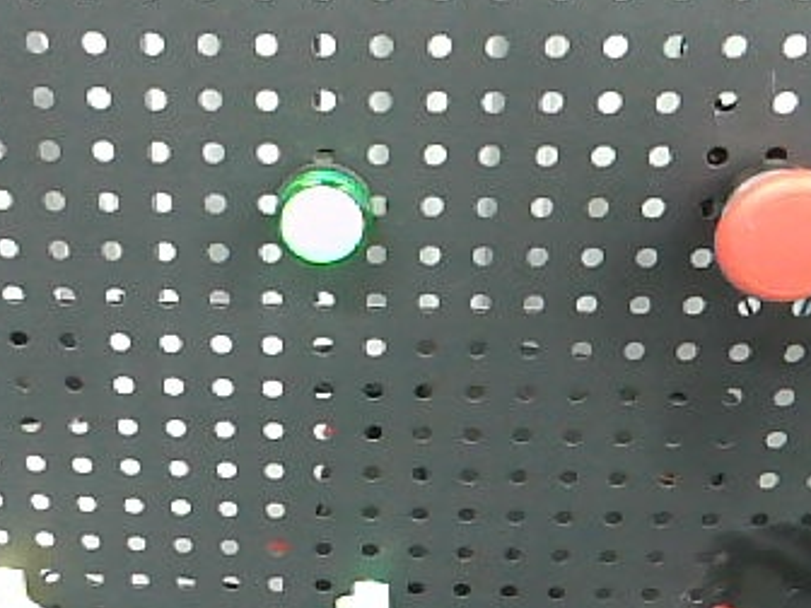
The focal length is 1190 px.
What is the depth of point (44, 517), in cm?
40.2
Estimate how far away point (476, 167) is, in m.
0.338
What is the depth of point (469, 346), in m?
0.363
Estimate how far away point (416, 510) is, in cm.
39.2
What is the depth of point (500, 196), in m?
0.340
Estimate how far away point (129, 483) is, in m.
0.394
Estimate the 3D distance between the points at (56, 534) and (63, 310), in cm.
8.8
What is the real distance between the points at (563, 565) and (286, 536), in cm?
9.4
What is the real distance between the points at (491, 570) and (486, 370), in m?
0.078
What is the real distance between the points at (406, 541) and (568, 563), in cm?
5.5
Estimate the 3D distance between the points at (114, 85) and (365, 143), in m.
0.072
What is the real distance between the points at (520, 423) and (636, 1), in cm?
13.3
